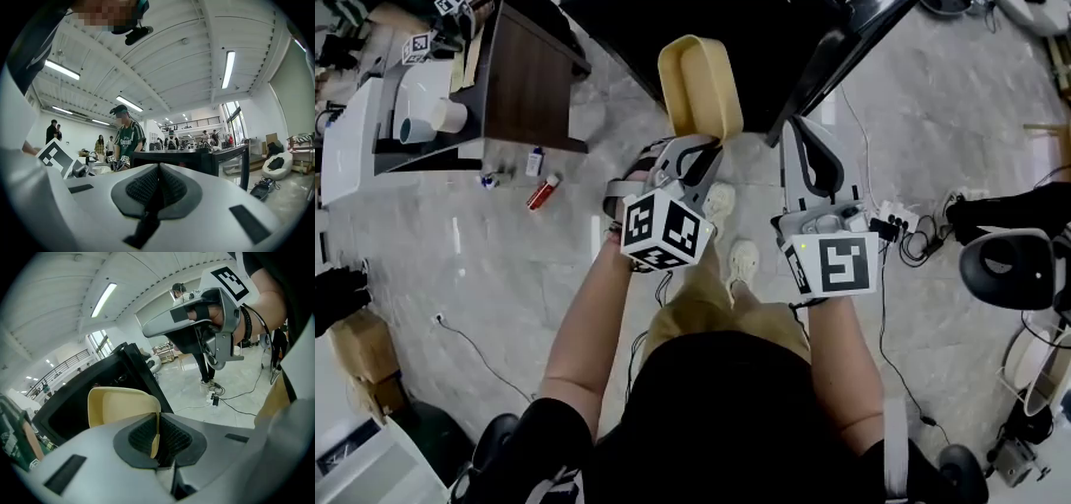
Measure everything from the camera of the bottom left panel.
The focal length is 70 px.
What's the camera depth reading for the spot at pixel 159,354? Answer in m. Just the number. 3.31
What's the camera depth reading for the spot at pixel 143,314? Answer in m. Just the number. 2.70
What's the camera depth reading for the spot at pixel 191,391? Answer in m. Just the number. 1.44
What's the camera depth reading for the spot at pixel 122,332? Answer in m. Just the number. 3.33
